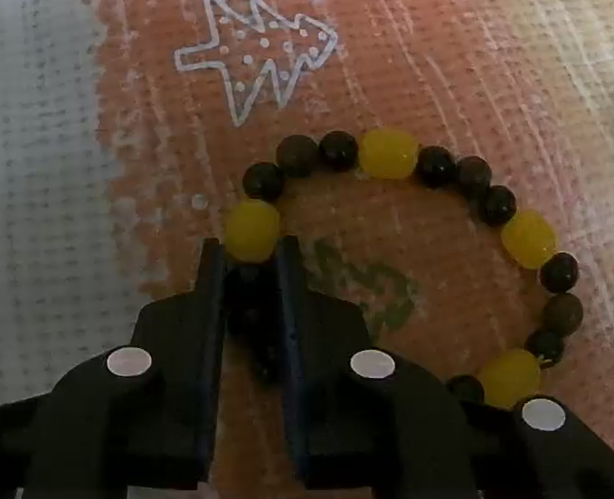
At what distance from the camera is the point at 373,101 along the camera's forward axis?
0.137 metres

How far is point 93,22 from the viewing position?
132 millimetres

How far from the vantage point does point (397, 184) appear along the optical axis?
0.132 m

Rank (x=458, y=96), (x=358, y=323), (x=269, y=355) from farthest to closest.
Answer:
1. (x=458, y=96)
2. (x=269, y=355)
3. (x=358, y=323)

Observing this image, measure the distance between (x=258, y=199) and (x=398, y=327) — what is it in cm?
4.3

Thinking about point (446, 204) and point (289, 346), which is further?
point (446, 204)

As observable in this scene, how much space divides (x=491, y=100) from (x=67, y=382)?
12.3 cm

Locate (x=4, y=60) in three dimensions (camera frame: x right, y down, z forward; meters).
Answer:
(-0.081, -0.048, 0.126)

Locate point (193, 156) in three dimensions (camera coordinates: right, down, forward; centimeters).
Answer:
(-2.6, -2.1, 12.7)

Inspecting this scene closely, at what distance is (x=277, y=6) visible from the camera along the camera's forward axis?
140 millimetres

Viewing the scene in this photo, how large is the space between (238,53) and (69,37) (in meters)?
0.046

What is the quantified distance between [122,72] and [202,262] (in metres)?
0.058

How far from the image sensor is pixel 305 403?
73 mm

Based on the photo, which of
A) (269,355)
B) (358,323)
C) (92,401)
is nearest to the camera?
(92,401)

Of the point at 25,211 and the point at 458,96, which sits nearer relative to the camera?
the point at 25,211

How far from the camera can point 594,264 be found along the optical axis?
0.433ft

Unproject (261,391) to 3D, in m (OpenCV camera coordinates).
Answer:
(-0.009, 0.031, 0.116)

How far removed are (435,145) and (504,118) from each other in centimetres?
2.5

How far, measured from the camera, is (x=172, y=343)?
8.3cm

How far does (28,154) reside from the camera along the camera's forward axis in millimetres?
121

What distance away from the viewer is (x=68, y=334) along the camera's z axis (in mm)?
113

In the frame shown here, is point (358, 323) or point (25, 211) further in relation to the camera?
point (25, 211)

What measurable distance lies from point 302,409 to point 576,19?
0.150 metres
